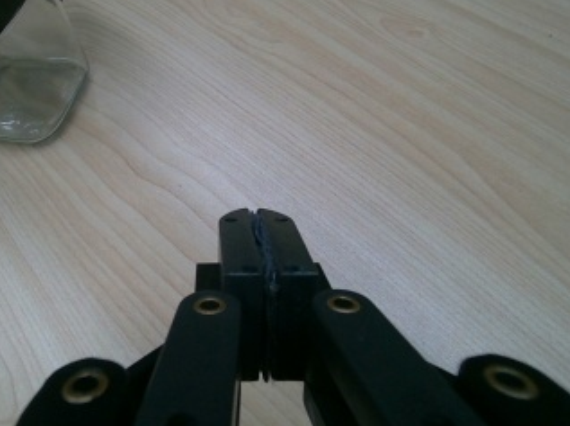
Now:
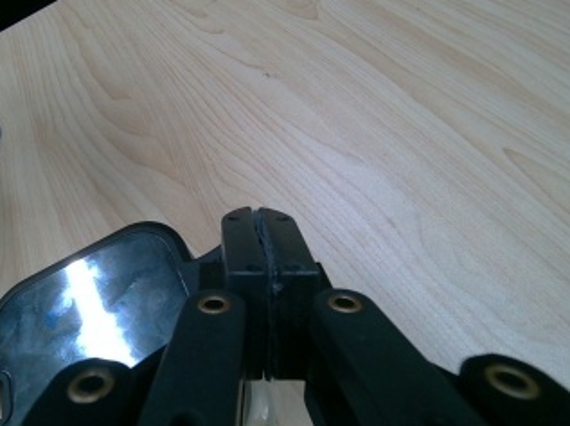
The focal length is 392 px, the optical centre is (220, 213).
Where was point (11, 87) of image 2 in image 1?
out of view
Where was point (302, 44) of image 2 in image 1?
out of view
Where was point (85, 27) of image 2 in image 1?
out of view
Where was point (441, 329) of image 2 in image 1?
[218, 47]
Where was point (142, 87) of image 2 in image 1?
out of view
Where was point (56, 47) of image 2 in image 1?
out of view
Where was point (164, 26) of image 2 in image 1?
out of view
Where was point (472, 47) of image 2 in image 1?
out of view
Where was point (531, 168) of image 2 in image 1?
out of view
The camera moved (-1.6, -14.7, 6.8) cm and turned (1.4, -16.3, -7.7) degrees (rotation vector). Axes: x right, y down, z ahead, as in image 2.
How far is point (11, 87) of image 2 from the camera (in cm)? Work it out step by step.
In image 1: out of view, so can't triangulate
Depth ~ 36.7 cm
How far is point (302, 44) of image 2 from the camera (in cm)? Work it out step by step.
In image 1: out of view, so can't triangulate
Depth ~ 29.5 cm
